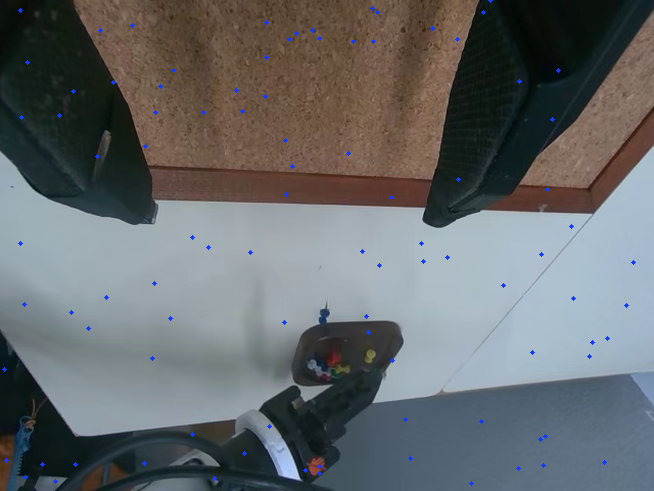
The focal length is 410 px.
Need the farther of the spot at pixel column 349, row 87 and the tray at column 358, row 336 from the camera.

tray at column 358, row 336

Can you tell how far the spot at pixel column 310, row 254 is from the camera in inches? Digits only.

11.3

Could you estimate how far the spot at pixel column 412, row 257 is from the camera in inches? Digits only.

12.2

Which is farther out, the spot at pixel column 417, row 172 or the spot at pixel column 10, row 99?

spot at pixel column 417, row 172

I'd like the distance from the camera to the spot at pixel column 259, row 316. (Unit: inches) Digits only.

13.0

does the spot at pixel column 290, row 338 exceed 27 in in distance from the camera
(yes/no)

no

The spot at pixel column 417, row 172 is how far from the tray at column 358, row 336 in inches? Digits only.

6.9

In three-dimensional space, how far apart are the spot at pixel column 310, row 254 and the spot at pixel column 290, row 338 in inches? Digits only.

4.4

